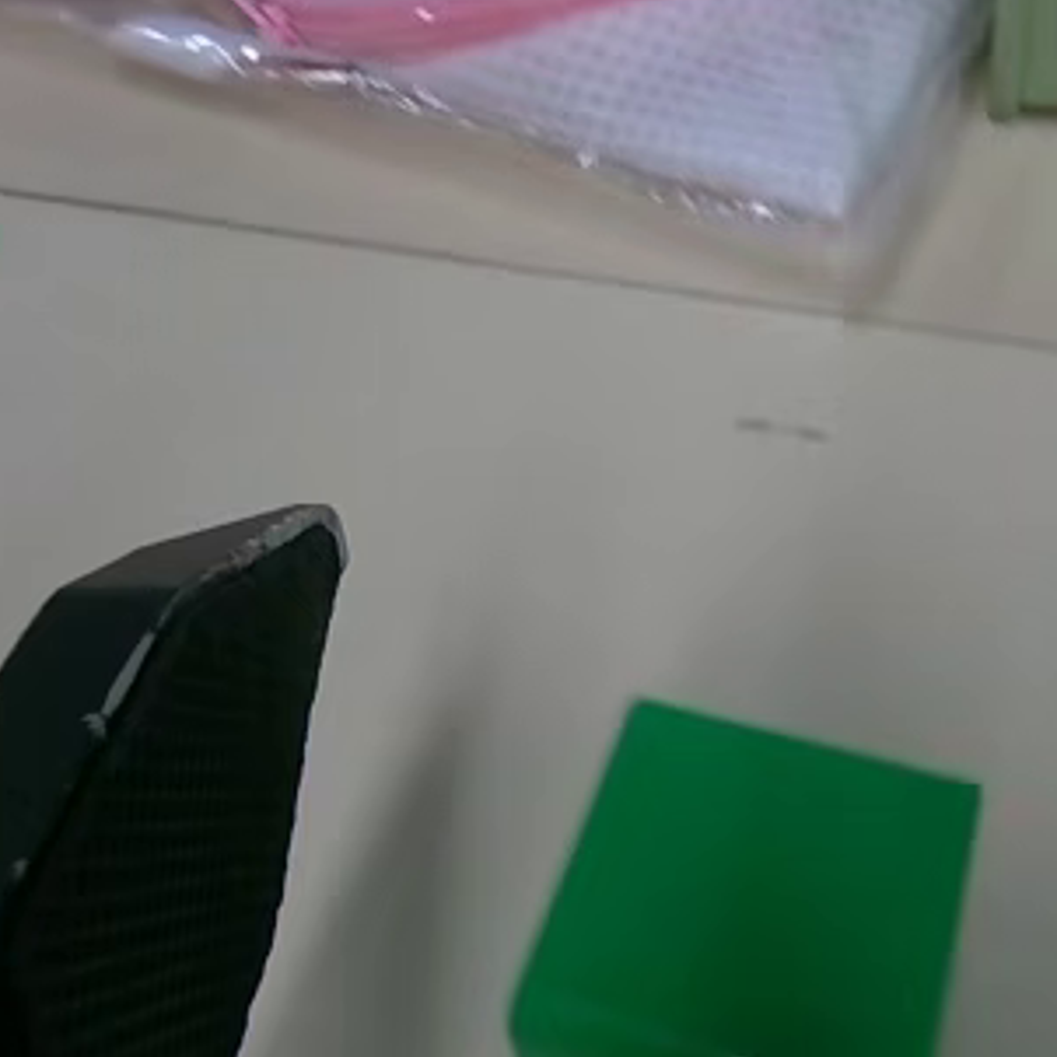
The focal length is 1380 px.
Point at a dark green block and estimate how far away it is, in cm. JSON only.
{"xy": [747, 967], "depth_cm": 9.6}
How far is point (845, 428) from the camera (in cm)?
17.8
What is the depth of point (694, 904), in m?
0.10
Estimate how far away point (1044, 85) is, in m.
0.22
